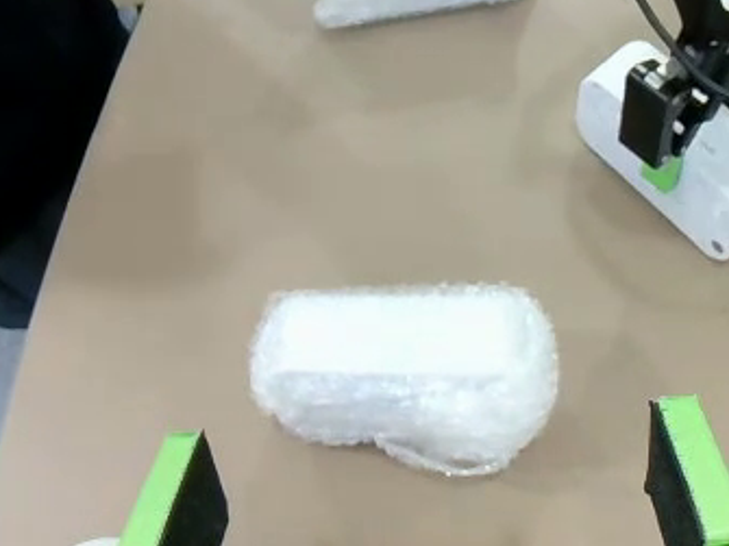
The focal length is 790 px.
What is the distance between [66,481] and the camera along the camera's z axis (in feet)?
1.556

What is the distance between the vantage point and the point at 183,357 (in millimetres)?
495

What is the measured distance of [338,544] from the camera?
436 mm

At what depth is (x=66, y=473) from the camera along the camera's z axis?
47.6cm

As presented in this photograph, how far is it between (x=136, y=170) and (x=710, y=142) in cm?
38.8

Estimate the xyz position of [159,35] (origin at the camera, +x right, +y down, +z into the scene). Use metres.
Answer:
(-0.167, -0.188, 0.604)

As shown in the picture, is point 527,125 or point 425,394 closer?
point 425,394

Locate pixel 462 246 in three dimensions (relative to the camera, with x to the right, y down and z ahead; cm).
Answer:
(6.1, -1.6, 49.4)

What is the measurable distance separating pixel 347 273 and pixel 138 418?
162mm

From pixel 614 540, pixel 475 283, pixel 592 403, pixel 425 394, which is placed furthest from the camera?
pixel 475 283

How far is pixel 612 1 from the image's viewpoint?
1.805 ft

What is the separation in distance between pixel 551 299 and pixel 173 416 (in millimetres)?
244

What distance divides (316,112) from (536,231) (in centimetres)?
17.8

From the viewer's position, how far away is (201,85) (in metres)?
0.576

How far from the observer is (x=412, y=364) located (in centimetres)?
38.2

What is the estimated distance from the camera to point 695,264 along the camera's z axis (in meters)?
0.464

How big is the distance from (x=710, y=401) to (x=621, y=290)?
0.287 feet

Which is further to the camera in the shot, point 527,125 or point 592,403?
point 527,125

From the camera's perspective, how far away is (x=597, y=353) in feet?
1.490

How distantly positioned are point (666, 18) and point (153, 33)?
15.86 inches

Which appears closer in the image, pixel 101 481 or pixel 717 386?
pixel 717 386

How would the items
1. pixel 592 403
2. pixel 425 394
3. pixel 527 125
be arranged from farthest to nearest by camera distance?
1. pixel 527 125
2. pixel 592 403
3. pixel 425 394

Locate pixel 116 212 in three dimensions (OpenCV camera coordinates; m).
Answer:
(-0.177, -0.041, 0.546)
